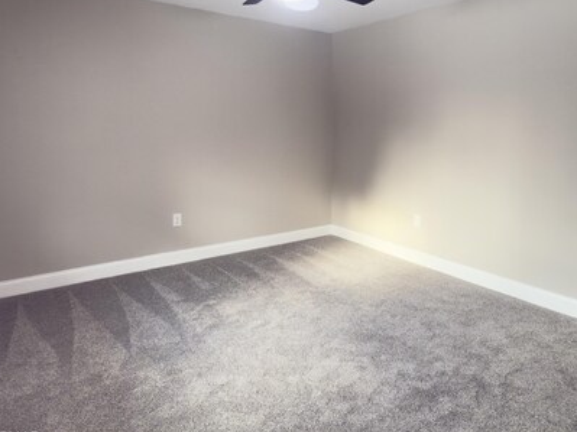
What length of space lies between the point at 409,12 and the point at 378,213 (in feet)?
6.59

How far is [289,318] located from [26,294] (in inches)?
83.3

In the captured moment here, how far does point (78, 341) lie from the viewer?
9.18 feet

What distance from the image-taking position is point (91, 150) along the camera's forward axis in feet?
12.0

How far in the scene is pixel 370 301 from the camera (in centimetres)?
321

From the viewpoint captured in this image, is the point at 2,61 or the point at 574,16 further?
the point at 2,61

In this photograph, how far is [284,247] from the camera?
462 centimetres

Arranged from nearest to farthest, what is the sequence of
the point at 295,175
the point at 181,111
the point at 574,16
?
the point at 574,16 → the point at 181,111 → the point at 295,175

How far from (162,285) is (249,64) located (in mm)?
2280

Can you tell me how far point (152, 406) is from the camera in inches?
83.8

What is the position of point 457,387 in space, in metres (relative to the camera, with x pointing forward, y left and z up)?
(2.08, -0.89, -0.89)

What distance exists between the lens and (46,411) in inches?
85.1

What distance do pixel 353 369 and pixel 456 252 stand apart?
1.78 meters

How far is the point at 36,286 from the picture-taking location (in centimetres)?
362

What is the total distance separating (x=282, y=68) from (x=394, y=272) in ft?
8.00

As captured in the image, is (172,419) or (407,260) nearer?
(172,419)

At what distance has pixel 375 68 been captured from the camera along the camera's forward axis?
414 centimetres

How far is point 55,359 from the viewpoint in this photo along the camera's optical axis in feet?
8.60

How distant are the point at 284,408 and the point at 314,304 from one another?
1195 mm

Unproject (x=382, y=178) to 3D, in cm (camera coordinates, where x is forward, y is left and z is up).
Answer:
(427, -101, 40)

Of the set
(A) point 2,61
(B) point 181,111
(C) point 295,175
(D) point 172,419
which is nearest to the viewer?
(D) point 172,419

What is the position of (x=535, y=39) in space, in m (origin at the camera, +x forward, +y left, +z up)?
(2.71, -1.78, 1.27)
